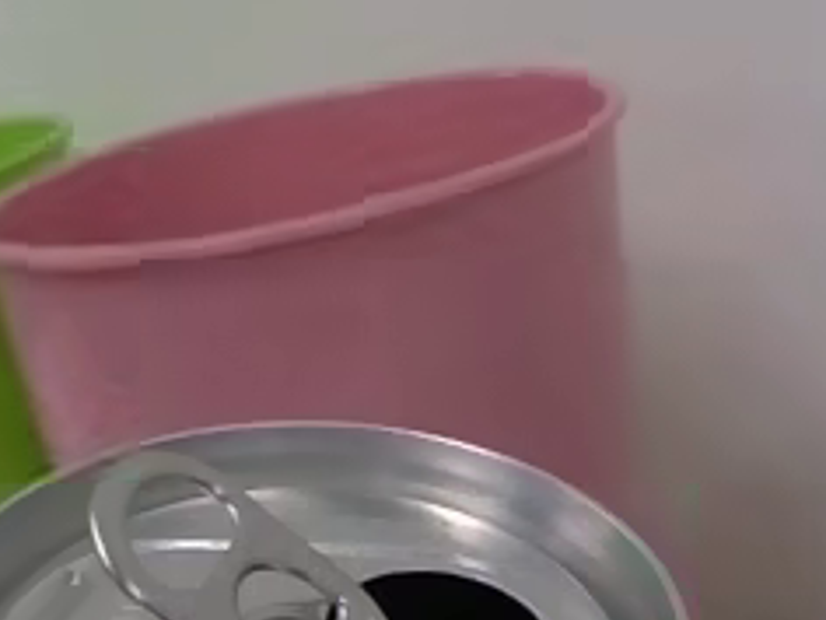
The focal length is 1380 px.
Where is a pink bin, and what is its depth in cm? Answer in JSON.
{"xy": [484, 260], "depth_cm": 29.0}
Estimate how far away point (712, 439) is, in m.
0.470
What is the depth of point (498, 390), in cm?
30.3
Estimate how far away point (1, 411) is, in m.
0.448
